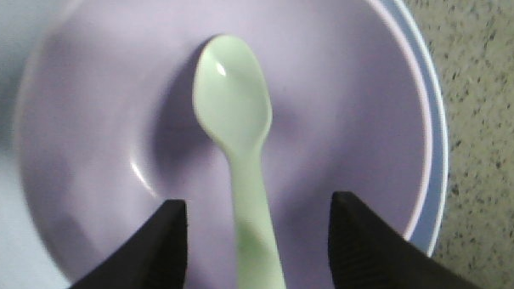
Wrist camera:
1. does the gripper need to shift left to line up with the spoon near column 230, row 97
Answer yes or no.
Yes.
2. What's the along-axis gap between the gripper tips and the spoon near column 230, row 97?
Around 6.0 centimetres.
